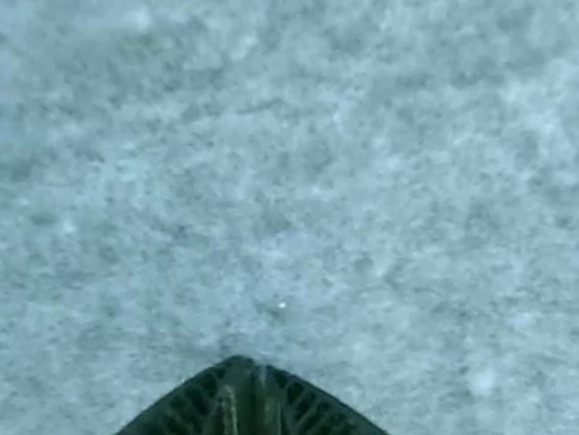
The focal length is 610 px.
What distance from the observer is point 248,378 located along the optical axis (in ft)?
0.366

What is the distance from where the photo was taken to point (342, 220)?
0.109 metres

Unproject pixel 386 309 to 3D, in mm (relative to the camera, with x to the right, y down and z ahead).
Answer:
(18, 17, 112)

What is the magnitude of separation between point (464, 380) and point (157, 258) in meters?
0.062

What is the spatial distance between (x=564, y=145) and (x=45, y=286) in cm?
9.6

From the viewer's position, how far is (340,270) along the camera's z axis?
11.1cm

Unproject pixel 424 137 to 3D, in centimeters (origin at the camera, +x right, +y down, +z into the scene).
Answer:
(2.3, -1.4, 10.5)

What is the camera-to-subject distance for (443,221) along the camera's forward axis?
0.354 feet

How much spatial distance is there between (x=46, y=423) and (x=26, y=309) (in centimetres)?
2.3

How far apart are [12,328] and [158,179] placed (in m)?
0.041

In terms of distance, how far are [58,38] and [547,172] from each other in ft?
0.279

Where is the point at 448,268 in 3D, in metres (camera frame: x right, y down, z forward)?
(0.029, 0.009, 0.110)

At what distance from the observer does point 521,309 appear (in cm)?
11.0

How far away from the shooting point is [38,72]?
0.106 metres

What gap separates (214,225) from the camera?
0.111 m

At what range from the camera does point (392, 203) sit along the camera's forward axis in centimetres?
10.8

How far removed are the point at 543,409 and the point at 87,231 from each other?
0.301ft

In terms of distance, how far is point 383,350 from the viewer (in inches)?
4.45
